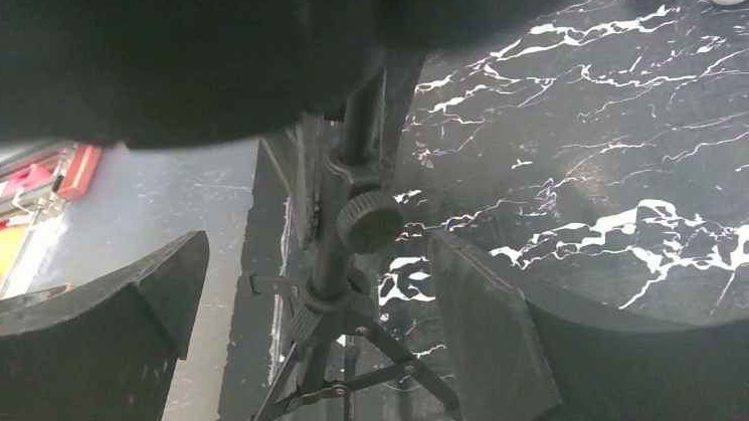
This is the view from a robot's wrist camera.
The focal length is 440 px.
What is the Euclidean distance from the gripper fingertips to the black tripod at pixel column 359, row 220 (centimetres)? 1.9
